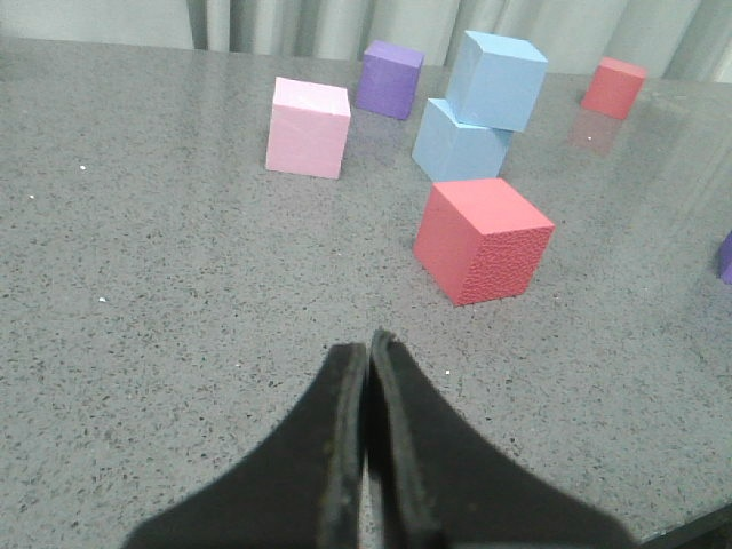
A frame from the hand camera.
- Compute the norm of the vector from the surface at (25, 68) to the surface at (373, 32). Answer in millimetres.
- Approximately 439 mm
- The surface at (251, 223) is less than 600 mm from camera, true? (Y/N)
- Y
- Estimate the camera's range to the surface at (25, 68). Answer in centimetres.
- Approximately 53.7 cm
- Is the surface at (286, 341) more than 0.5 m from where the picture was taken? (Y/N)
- N
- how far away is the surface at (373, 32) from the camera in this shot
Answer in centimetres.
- Approximately 79.1 cm
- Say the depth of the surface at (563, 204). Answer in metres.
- Approximately 0.529 m
